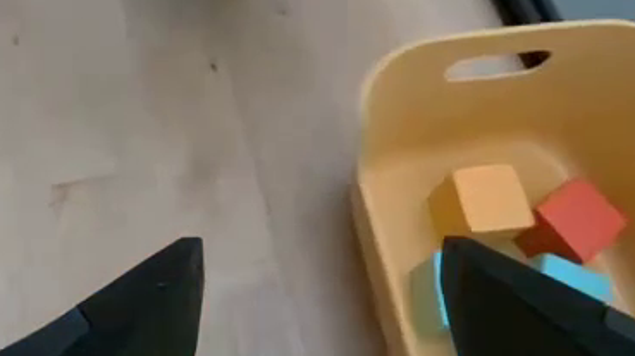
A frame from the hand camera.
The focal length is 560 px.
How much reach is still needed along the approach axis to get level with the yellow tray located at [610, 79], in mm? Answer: 141 millimetres
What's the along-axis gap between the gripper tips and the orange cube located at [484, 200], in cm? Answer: 12.0 centimetres
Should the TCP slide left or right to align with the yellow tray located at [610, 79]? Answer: right
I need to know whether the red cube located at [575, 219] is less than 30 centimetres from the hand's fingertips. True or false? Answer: true
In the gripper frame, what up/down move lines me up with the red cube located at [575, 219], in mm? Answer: down 48 millimetres
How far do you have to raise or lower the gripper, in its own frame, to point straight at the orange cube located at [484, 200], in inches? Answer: down 1.6 inches
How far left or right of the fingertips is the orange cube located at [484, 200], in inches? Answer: right 3.2 inches
